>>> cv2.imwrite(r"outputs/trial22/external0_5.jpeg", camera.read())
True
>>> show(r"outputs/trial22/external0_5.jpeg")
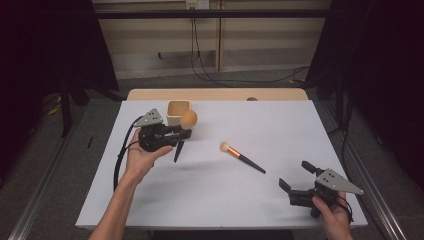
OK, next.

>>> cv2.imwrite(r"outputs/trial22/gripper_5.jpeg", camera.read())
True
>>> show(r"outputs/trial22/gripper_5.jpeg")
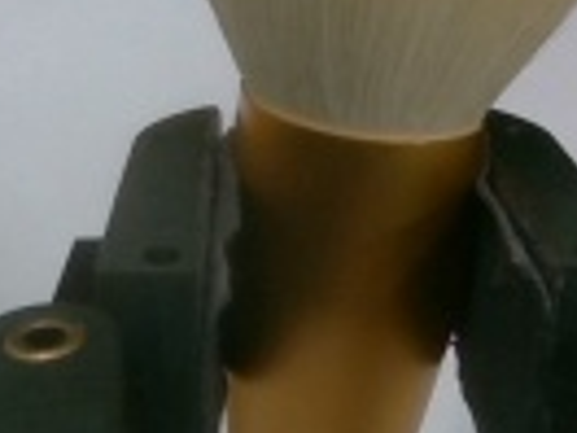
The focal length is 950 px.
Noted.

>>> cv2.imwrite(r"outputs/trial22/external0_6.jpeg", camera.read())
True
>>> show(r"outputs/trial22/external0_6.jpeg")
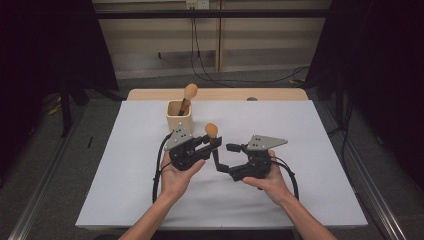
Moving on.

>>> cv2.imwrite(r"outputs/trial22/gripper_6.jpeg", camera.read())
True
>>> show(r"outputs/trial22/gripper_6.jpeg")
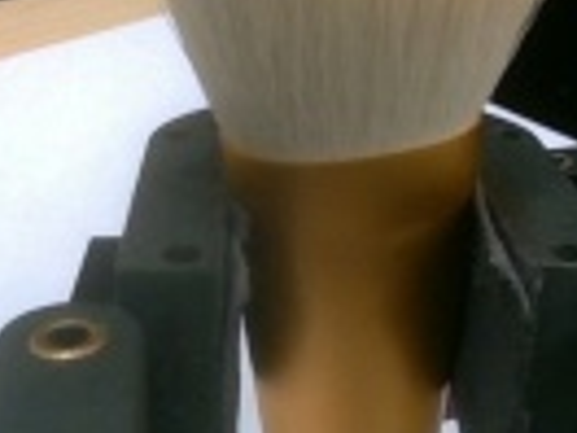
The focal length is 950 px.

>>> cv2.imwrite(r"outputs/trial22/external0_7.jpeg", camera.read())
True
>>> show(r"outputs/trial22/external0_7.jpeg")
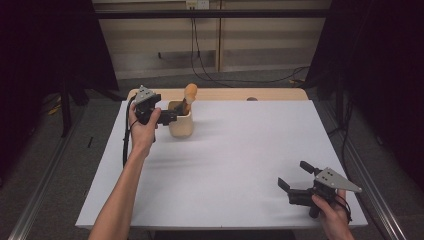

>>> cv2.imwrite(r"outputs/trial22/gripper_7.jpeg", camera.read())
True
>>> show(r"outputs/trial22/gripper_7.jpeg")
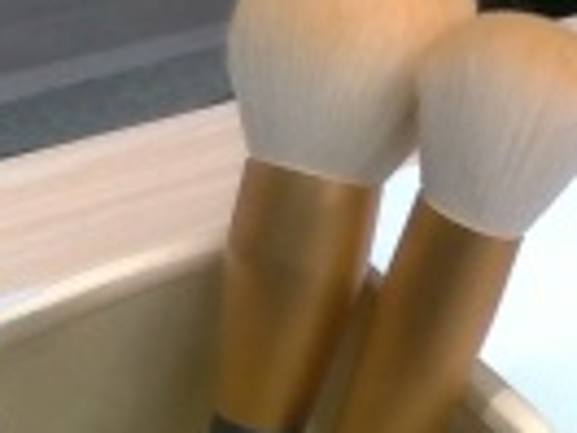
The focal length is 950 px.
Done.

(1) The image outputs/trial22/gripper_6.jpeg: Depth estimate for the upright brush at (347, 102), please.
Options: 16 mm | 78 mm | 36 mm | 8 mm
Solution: 78 mm
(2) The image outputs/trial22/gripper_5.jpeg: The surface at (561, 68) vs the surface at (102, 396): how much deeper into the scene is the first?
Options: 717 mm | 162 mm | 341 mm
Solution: 341 mm
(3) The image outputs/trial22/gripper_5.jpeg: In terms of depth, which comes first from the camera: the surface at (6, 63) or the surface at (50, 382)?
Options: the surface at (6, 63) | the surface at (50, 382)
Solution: the surface at (50, 382)
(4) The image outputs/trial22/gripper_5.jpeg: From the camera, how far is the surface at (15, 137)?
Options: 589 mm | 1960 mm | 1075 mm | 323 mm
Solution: 323 mm
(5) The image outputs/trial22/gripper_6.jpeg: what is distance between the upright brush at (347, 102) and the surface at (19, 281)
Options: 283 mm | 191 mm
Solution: 283 mm
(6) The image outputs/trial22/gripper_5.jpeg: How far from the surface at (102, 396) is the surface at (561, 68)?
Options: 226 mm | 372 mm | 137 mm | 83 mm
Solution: 372 mm
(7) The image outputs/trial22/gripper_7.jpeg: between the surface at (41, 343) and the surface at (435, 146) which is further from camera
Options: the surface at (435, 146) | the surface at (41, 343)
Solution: the surface at (41, 343)
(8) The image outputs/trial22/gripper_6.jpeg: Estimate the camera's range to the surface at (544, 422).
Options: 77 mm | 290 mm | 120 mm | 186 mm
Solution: 77 mm
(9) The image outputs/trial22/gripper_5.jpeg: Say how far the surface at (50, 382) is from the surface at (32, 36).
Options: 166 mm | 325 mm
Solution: 325 mm
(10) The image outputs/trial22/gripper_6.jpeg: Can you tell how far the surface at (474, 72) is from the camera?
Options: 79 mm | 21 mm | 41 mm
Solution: 79 mm
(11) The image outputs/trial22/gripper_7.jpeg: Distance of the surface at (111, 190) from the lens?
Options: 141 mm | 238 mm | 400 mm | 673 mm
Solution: 400 mm
